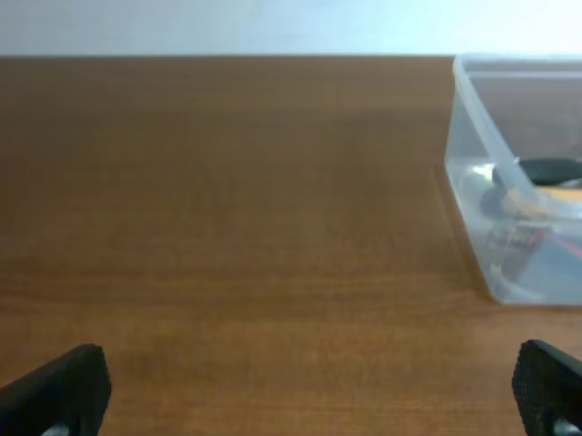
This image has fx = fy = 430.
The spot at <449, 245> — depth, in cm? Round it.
32 cm
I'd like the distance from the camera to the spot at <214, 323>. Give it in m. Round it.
0.28 m
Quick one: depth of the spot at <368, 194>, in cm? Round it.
36 cm
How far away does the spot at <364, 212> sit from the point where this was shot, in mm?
349 mm
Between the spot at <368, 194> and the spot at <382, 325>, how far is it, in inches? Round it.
5 in
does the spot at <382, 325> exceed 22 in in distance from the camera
No
